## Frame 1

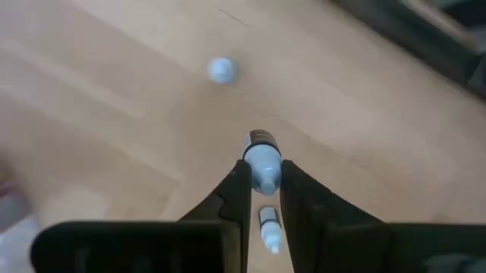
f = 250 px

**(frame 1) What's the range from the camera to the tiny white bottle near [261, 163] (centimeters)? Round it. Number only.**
10

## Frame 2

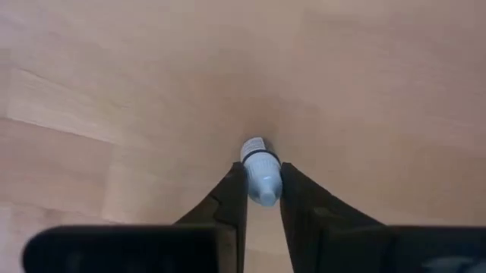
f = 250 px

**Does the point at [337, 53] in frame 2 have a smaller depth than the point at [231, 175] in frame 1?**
No.

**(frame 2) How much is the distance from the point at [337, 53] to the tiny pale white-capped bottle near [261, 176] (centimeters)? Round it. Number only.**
8

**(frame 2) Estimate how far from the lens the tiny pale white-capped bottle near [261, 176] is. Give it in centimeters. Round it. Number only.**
10

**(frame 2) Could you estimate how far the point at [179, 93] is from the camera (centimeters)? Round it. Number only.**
13

